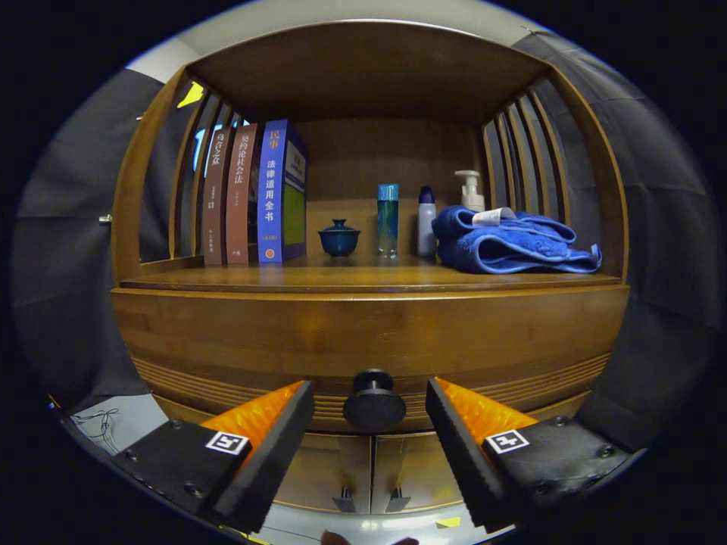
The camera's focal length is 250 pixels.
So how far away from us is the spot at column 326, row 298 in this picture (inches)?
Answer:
6.2 in
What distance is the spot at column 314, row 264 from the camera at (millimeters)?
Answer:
301 mm
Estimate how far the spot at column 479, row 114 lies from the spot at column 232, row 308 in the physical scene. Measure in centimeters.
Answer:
60.0 cm
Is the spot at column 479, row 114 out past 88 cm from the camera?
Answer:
no
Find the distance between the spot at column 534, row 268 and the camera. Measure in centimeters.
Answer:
21.0 cm
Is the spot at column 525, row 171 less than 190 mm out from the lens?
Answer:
no
